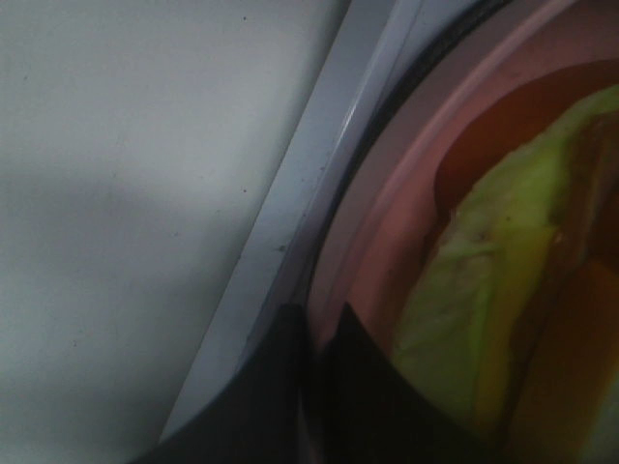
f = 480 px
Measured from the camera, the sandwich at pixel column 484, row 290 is 12.4 cm away.
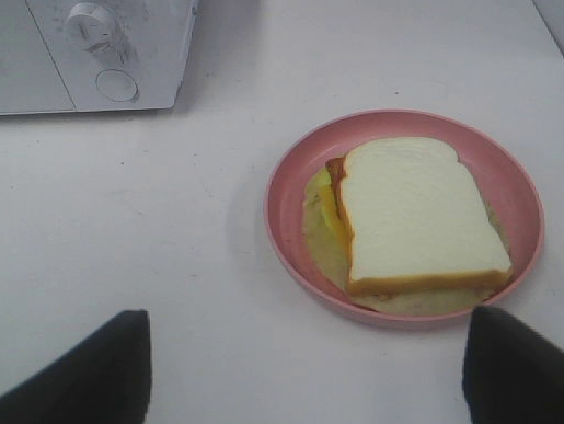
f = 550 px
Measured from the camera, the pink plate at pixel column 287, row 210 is 44.2 cm away.
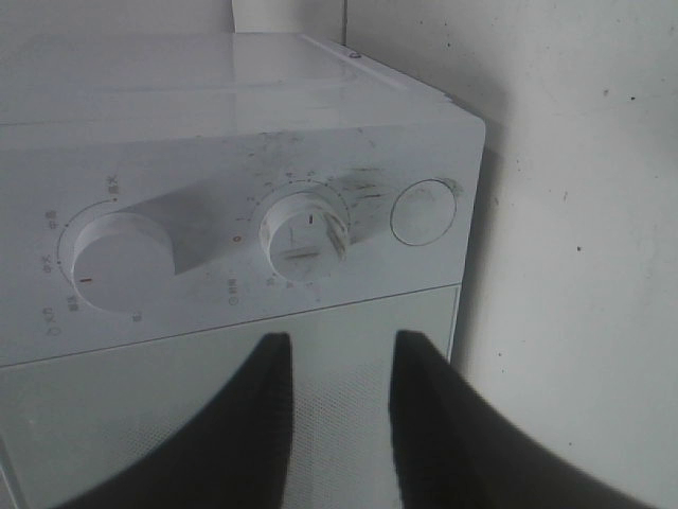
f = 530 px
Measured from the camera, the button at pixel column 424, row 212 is 25.9 cm away.
